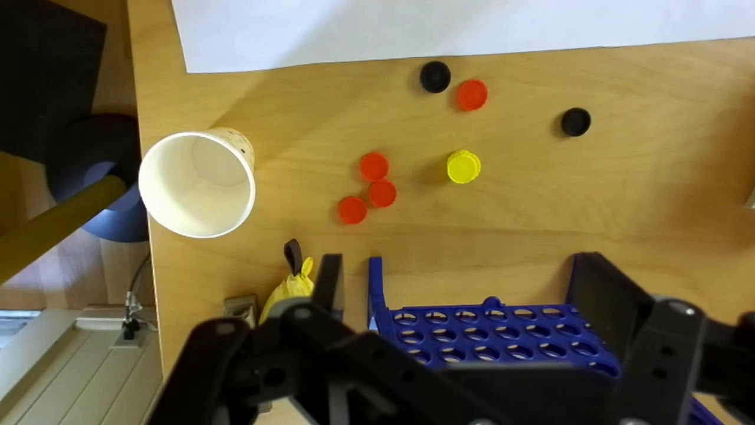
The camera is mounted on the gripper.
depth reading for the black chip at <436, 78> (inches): 17
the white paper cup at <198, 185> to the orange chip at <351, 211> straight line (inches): 6
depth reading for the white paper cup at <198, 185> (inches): 17
